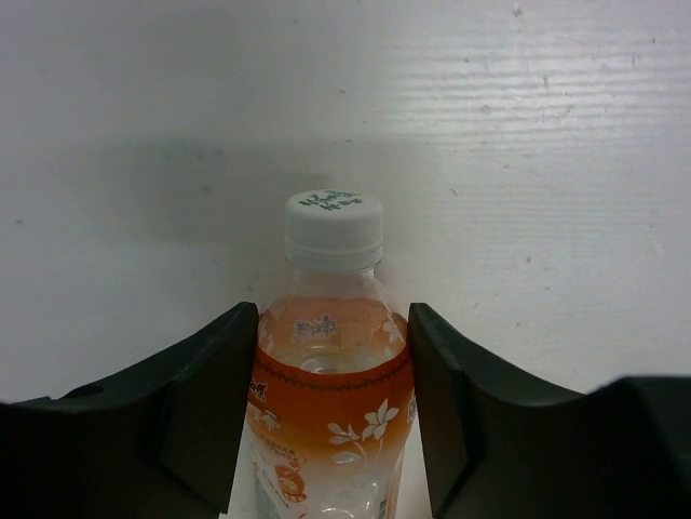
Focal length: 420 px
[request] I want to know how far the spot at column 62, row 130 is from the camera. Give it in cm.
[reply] 16.5 cm
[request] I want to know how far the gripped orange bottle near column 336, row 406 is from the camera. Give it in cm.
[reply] 12.1 cm
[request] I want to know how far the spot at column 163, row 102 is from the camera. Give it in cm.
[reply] 15.9 cm
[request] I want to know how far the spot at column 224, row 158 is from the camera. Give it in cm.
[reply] 16.5 cm
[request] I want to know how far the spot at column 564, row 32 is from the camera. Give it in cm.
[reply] 14.2 cm
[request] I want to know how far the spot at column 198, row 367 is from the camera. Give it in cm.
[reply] 9.1 cm
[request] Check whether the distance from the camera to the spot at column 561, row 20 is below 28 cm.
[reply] yes
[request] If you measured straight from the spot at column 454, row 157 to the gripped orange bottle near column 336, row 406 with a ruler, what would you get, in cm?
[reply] 10.0 cm
